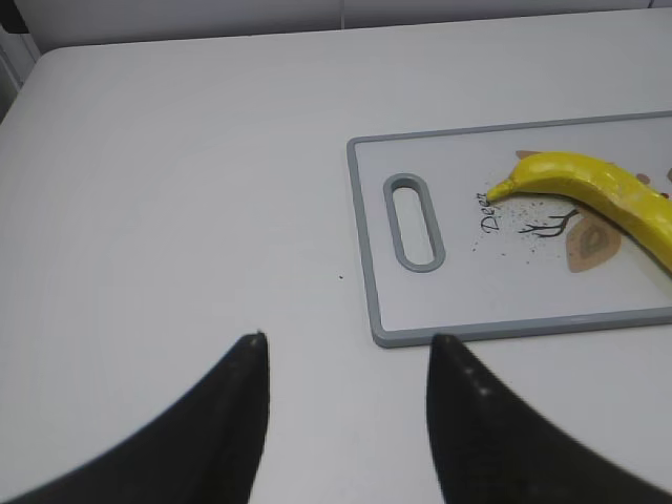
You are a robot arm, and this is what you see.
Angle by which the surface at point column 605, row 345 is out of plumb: 90°
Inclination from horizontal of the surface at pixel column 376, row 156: 1°
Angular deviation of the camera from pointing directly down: 37°
